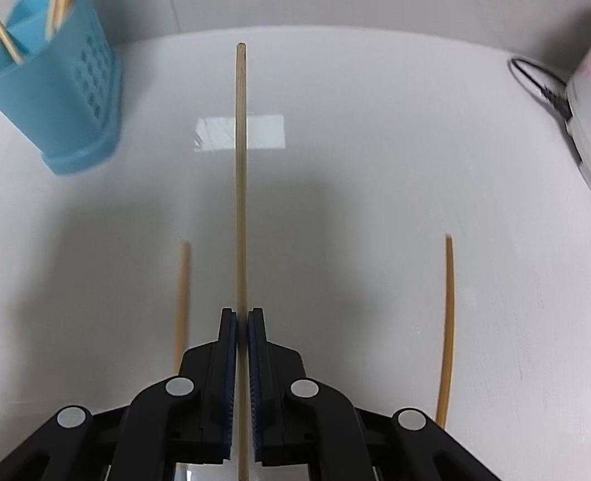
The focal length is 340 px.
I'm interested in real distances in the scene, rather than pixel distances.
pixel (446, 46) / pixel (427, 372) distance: 352 mm
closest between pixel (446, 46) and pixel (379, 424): pixel (379, 424)
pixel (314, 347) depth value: 214 mm
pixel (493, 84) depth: 321 mm
